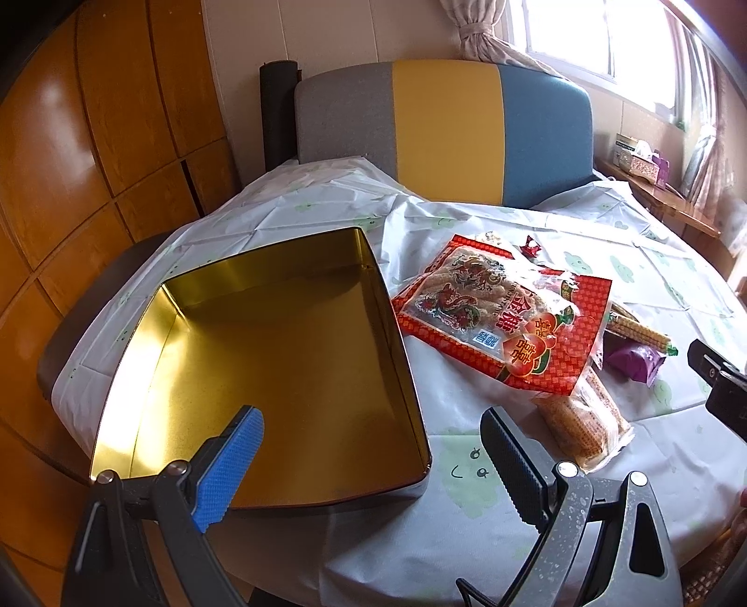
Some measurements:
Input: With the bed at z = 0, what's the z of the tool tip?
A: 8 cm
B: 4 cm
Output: A
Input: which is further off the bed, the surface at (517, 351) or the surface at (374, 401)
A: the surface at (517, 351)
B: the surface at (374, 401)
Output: A
